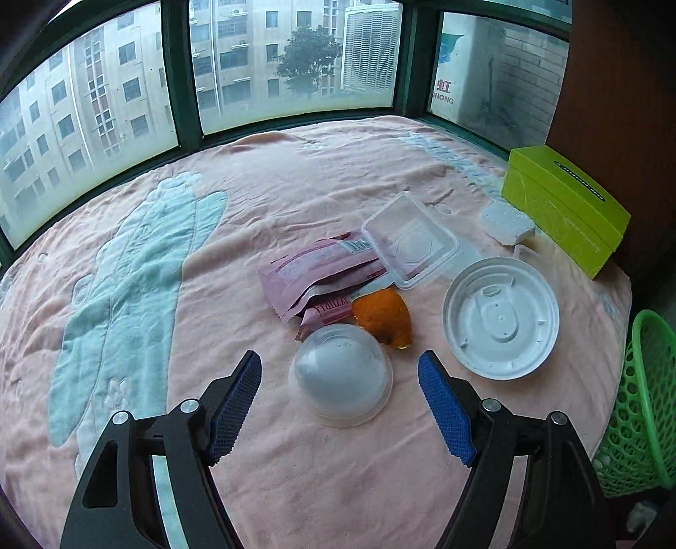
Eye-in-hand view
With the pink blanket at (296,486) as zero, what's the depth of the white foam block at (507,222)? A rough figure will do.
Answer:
Around 0.13 metres.
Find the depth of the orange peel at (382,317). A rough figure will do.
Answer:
Around 0.17 metres.
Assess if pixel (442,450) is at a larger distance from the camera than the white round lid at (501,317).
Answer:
No.
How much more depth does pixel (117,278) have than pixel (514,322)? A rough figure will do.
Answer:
Around 0.05 metres.
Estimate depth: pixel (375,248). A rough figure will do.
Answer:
Around 0.22 metres.
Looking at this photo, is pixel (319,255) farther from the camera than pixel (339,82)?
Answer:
No.
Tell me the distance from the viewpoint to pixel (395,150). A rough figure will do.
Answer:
Around 0.42 metres.
